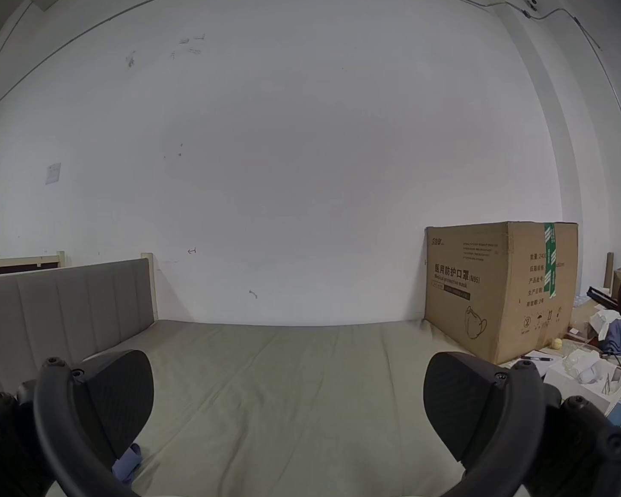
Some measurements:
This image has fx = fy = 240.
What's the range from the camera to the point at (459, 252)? About 92.3 centimetres from the camera.
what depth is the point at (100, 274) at About 74.2 centimetres from the camera.
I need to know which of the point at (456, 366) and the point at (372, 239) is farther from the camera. The point at (372, 239).
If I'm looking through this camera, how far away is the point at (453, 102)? About 118.7 centimetres from the camera.
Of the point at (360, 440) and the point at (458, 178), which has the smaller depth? Closer: the point at (360, 440)
